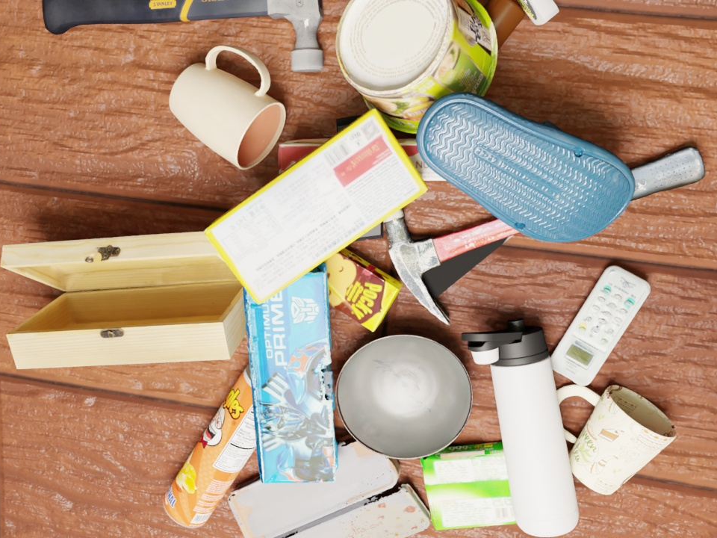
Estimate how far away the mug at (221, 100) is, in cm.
72.2
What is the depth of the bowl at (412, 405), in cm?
77.9
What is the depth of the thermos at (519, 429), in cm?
74.0
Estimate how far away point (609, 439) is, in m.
0.714
